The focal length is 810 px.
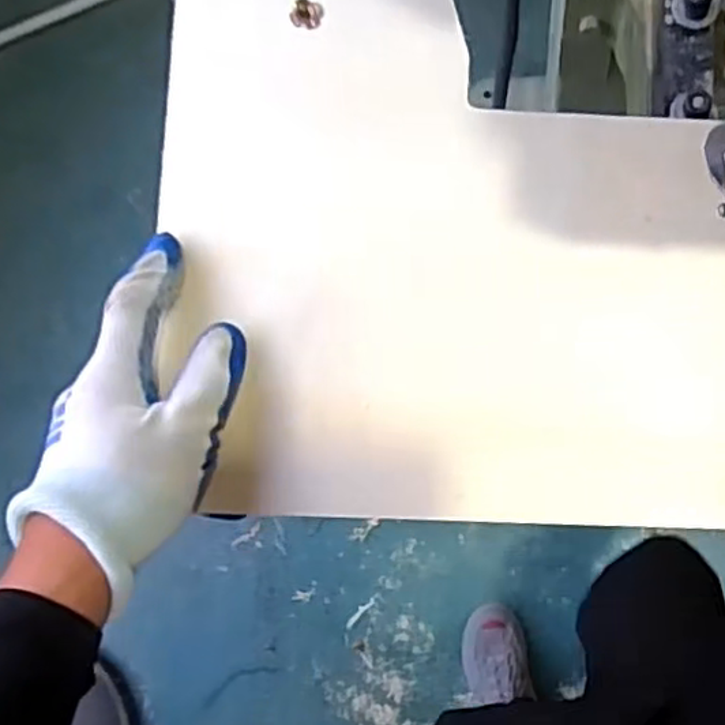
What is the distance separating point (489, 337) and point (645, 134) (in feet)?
0.45

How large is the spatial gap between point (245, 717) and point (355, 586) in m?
0.28

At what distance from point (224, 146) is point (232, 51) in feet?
0.17

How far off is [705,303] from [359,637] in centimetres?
110.5

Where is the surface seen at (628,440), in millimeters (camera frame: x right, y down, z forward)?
(143, 42, 413)

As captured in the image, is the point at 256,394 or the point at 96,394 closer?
the point at 96,394

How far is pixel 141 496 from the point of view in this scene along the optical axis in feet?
1.26

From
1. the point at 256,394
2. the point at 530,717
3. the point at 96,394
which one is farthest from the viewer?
the point at 530,717

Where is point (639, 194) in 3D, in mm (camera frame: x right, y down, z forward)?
(149, -90, 422)

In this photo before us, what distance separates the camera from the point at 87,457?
39.2 cm

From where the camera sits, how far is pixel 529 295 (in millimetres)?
430

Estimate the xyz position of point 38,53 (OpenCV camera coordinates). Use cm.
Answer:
(-54.4, -53.6, 165.2)

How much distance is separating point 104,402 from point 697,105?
1.318 ft

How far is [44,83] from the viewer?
1.65 m

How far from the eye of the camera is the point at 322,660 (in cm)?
137.8

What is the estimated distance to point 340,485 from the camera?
16.87 inches

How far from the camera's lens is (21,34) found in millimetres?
1664

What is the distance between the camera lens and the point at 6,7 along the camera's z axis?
6.052ft

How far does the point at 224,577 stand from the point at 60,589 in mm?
1122

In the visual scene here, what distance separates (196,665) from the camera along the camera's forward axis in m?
1.42

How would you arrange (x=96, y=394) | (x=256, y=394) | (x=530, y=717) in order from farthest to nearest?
(x=530, y=717), (x=256, y=394), (x=96, y=394)

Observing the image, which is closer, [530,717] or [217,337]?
[217,337]
